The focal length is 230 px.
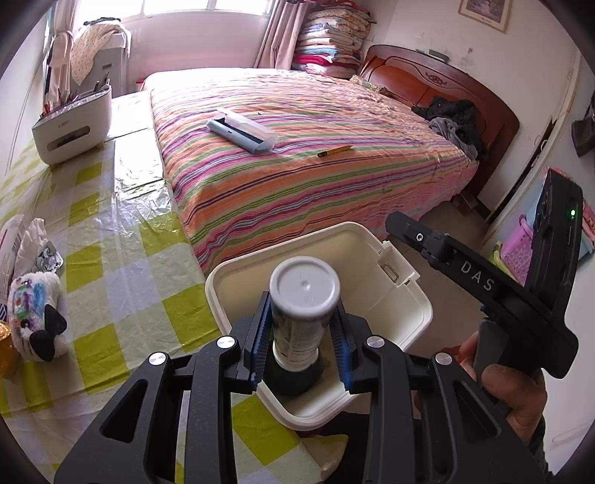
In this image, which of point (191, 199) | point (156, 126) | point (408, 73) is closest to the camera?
point (191, 199)

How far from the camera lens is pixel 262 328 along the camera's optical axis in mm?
90

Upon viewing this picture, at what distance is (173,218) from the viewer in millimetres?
248

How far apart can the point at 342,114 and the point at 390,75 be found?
5.688ft

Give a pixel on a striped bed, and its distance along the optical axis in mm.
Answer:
(298,156), 399 mm

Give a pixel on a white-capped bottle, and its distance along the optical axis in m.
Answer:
(303, 309), 0.086 m

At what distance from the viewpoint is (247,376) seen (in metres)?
0.065

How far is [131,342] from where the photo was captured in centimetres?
14.6

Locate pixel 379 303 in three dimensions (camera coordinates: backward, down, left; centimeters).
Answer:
(-30.3, 8.4, -11.4)

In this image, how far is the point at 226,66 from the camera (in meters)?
2.000

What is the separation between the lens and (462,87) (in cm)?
123.1

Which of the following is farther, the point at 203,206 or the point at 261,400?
the point at 203,206

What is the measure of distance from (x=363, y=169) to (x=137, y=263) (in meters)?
0.466

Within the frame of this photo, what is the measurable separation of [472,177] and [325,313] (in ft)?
6.315

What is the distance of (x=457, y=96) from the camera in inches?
51.30

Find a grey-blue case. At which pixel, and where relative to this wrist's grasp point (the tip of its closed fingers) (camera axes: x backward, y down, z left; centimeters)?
(240, 134), offset (-24.3, -23.3, 10.6)

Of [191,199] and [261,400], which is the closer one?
[261,400]

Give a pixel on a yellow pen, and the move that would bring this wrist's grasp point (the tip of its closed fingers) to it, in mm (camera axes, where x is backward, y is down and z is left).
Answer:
(335, 151), offset (-311, -226, -75)

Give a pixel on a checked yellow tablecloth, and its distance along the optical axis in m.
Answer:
(123,268), 0.188 m

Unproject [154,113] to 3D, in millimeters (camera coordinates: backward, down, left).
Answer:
(-494, -385, 426)

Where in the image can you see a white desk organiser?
(73, 127)

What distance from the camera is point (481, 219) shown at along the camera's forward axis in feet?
4.956

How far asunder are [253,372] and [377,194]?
58.4 cm
